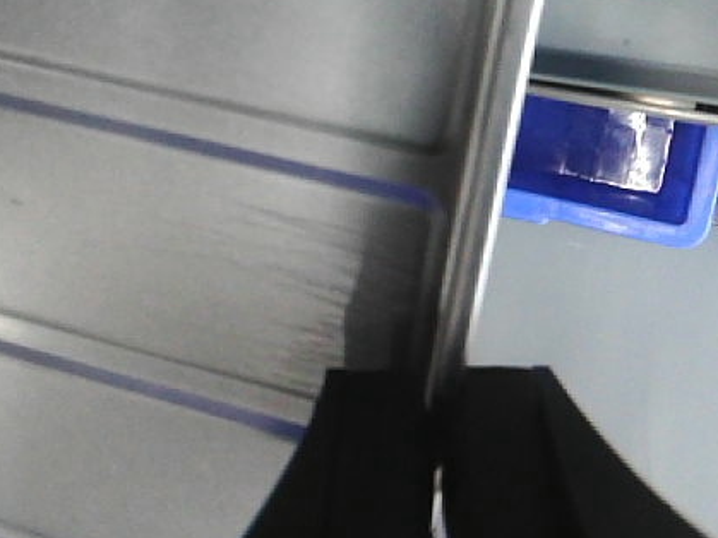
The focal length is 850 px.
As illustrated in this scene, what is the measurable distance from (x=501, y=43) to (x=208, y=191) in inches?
2.02

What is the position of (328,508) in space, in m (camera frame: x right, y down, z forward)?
(-0.003, 0.024, 0.087)

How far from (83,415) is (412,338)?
61 mm

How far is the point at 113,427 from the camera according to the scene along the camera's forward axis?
15.0cm

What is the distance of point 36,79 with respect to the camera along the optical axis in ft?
0.453

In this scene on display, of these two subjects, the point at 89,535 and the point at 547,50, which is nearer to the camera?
the point at 89,535

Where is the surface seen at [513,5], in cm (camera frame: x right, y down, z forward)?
(2.1, -3.5, 11.0)

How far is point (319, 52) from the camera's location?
0.123m

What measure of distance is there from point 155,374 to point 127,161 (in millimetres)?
35

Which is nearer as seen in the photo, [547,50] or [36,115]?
[36,115]

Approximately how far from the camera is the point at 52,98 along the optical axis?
0.138 metres

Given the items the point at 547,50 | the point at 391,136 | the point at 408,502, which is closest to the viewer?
the point at 408,502

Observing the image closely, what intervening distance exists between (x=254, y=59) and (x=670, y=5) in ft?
0.587

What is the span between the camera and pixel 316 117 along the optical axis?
12.6 centimetres

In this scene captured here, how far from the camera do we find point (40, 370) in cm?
15.1

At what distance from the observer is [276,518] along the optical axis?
85mm

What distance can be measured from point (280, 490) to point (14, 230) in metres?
0.080

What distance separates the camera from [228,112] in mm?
130

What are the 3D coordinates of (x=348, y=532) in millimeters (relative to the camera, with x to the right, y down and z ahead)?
(-1, 25, 83)

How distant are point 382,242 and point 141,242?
0.132ft

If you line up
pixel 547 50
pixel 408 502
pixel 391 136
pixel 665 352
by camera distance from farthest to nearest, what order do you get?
pixel 665 352 > pixel 547 50 > pixel 391 136 > pixel 408 502

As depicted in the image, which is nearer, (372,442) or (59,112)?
(372,442)

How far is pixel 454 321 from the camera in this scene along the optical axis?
0.117 metres
